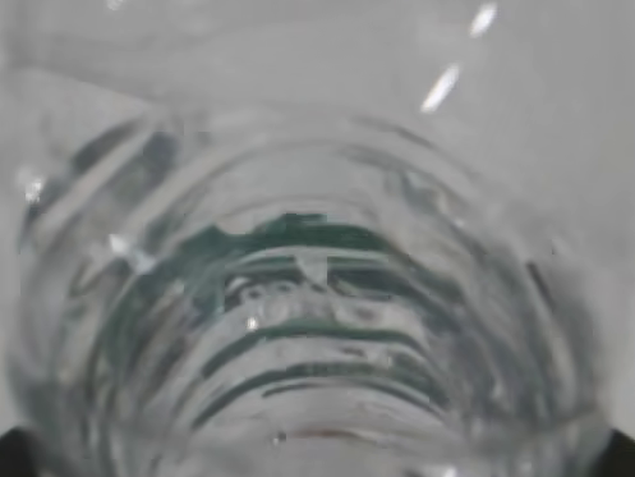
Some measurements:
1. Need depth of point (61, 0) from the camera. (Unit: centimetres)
I'd estimate 37.0 centimetres.
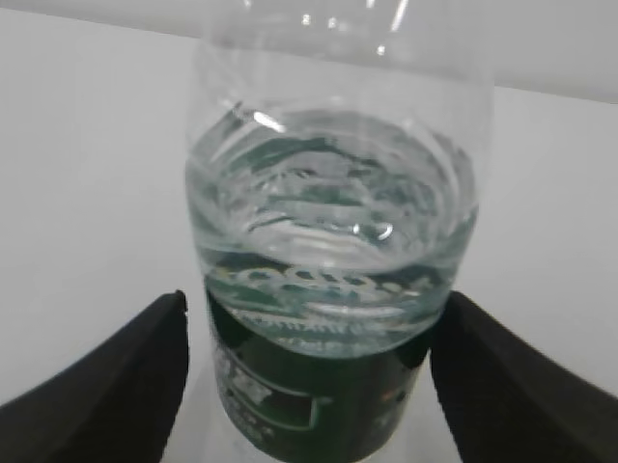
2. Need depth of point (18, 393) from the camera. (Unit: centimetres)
I'd estimate 16.2 centimetres.
